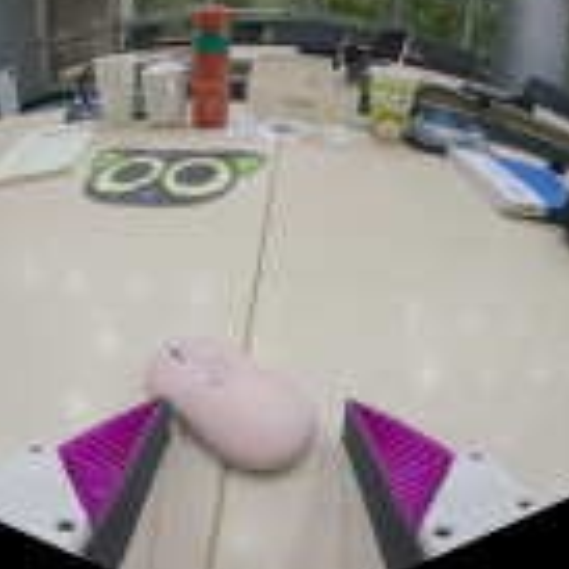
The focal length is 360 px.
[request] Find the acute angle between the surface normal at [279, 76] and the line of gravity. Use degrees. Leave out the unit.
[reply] 33
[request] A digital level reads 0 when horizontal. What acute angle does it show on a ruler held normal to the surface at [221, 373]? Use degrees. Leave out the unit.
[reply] 83
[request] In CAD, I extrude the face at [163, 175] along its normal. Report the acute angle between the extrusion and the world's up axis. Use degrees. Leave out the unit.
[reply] 1
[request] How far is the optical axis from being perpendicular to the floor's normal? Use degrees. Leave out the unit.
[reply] 42
